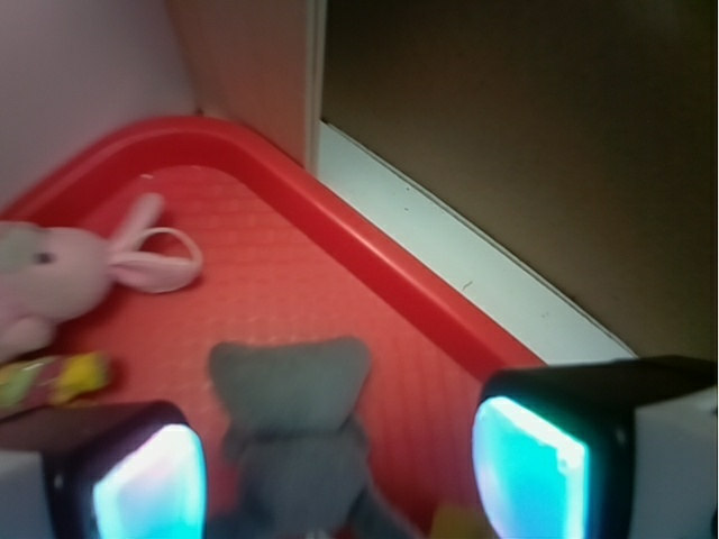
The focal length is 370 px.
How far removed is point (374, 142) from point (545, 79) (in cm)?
8.7

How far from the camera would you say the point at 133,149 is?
0.535ft

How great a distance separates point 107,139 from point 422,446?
186 millimetres

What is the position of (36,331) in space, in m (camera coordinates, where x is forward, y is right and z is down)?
(0.122, -0.106, 0.020)

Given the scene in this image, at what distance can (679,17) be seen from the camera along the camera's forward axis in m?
0.074

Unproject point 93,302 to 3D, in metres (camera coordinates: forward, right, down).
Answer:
(0.135, -0.093, 0.010)

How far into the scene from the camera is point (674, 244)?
0.116m

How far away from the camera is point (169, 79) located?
16.9cm

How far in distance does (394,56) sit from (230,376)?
133 millimetres

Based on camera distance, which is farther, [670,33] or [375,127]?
[375,127]

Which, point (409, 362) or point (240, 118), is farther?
point (240, 118)

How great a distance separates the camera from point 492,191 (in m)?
0.156

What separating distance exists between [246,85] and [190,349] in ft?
0.355

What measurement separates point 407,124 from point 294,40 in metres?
0.066

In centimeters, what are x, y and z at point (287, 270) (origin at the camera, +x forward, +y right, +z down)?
(15.8, -2.3, -0.2)

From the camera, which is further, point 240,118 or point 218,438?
point 240,118

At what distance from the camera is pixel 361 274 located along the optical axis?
6.15 inches

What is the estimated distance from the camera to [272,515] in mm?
90

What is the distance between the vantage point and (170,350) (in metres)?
0.141

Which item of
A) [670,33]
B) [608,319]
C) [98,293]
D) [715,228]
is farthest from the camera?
[608,319]

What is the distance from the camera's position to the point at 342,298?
0.155 meters

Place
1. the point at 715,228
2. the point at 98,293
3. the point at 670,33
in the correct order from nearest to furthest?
the point at 670,33
the point at 715,228
the point at 98,293

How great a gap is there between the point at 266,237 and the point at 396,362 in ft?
0.251
